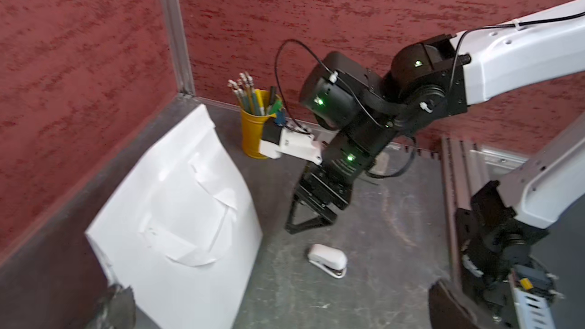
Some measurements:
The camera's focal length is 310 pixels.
- how far is the white bag at pixel <174, 232> away from the gripper tips
(Unit: inches) Leave out the unit.
= 11.9
- how far is the small white stapler at pixel <325, 257> away from the gripper tips
(Unit: inches) Leave out the unit.
= 17.0
